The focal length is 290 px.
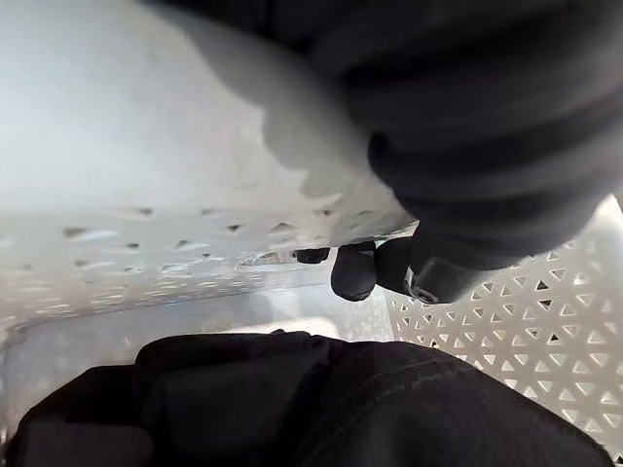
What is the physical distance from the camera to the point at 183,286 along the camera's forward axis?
0.464ft

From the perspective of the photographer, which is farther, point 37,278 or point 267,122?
point 37,278

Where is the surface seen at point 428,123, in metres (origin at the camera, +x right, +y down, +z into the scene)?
(0.021, -0.023, 0.056)

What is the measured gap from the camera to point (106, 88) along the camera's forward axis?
0.043 metres

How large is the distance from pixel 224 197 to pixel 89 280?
67 millimetres

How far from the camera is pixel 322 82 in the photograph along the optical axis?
0.058 metres

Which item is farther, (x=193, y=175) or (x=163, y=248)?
(x=163, y=248)

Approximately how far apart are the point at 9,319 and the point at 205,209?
0.134 m

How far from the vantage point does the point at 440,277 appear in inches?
3.97

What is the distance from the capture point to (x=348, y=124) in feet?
0.216

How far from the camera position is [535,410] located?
64 mm

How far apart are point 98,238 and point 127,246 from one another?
11 millimetres

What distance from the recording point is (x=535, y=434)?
0.080m

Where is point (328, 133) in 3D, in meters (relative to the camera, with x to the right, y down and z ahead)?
(0.002, -0.025, 0.065)

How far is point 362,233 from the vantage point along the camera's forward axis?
12.7 cm

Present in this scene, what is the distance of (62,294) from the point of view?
4.25 inches

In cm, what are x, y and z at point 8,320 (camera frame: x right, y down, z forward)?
(-14.3, 3.5, 13.3)

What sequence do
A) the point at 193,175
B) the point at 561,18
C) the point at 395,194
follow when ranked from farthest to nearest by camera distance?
1. the point at 395,194
2. the point at 193,175
3. the point at 561,18

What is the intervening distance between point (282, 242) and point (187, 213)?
0.148ft

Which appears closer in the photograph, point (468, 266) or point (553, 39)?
point (553, 39)

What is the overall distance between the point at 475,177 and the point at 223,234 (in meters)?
0.066

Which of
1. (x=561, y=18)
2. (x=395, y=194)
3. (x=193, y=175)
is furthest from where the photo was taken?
(x=395, y=194)

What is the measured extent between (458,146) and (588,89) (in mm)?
21
